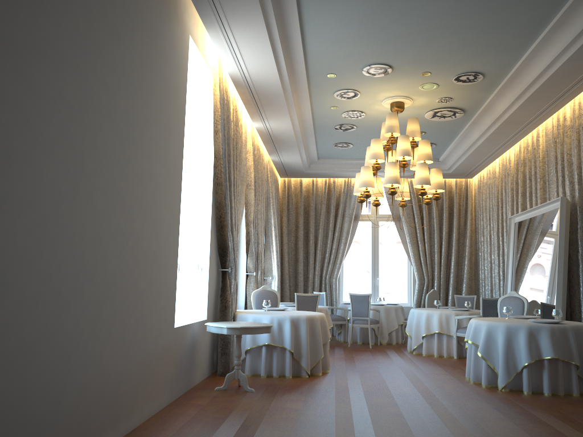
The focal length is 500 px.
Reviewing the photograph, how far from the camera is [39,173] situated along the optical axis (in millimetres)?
2877

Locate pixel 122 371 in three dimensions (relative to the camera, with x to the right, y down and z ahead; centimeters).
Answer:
(-135, 123, 404)

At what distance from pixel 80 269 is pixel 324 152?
29.0ft

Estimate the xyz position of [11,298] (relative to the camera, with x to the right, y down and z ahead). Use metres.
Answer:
(-1.46, 0.42, 2.64)

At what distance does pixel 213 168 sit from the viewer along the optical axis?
22.9 ft

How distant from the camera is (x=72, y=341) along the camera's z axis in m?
3.25

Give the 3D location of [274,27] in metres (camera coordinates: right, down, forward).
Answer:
(-0.20, -2.15, 5.69)

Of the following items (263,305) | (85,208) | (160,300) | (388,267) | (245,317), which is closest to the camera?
(85,208)

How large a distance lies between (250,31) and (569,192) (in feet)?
17.8

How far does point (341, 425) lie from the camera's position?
178 inches

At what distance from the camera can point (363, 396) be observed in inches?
226

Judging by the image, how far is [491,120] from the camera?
8823 millimetres

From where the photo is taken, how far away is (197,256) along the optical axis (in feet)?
22.3

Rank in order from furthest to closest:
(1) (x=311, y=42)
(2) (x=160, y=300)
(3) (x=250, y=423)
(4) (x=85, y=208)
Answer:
1. (1) (x=311, y=42)
2. (2) (x=160, y=300)
3. (3) (x=250, y=423)
4. (4) (x=85, y=208)

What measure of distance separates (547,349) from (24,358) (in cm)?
570

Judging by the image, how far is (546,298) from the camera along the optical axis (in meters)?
7.77

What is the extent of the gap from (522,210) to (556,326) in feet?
12.9

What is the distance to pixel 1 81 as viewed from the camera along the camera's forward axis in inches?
100

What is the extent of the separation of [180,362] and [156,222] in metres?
1.74

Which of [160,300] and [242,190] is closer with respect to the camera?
[160,300]

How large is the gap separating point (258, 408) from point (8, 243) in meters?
3.25

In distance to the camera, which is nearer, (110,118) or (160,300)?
(110,118)
